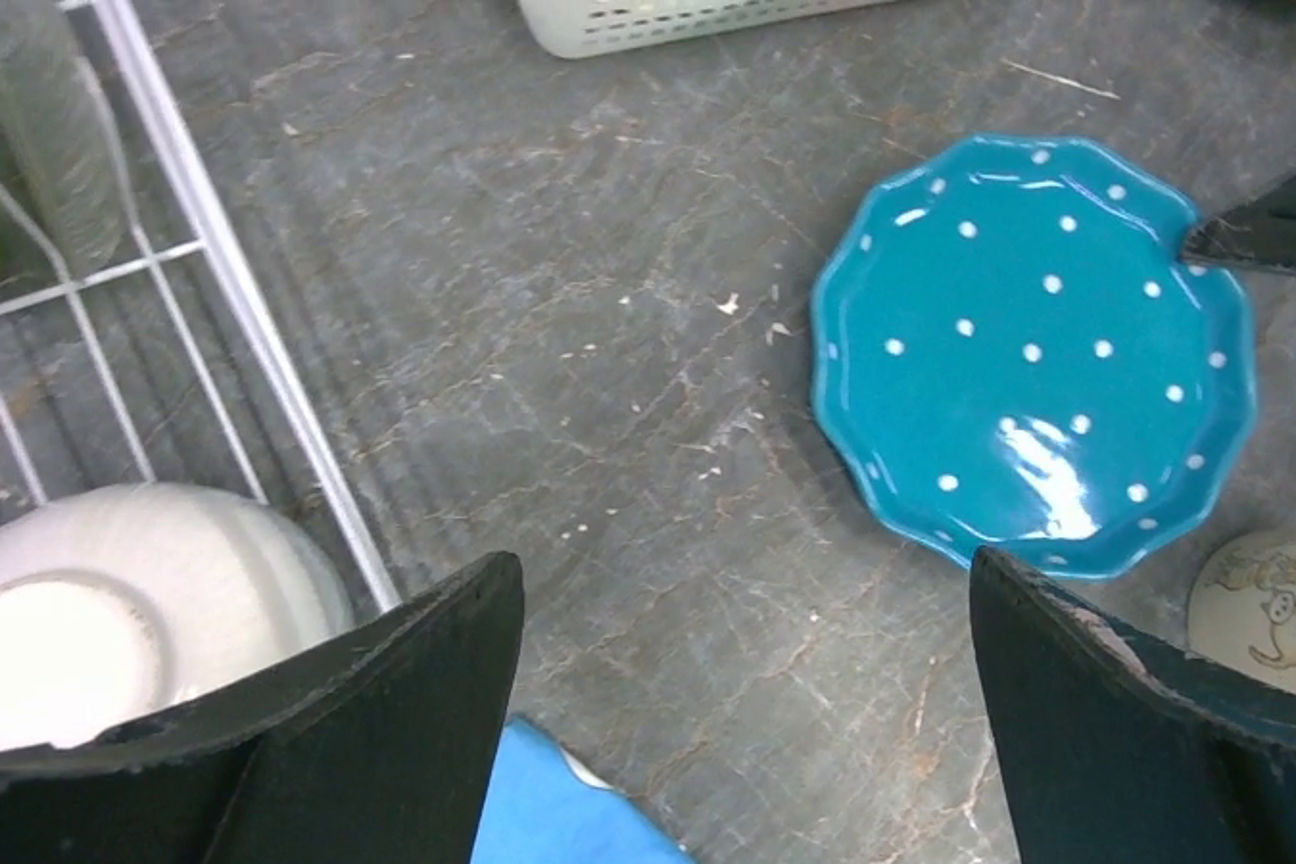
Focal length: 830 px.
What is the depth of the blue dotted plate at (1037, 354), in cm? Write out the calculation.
True span ≈ 19.3 cm
Opposite edges: (816, 358), (1252, 358)
Span in the image = 1252 − 816 = 436 px
Depth = focal length × true span / span in the image = 830 × 19.3 / 436 = 36.7 cm
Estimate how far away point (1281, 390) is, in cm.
43.1
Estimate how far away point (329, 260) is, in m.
0.337
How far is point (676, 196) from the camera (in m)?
0.377
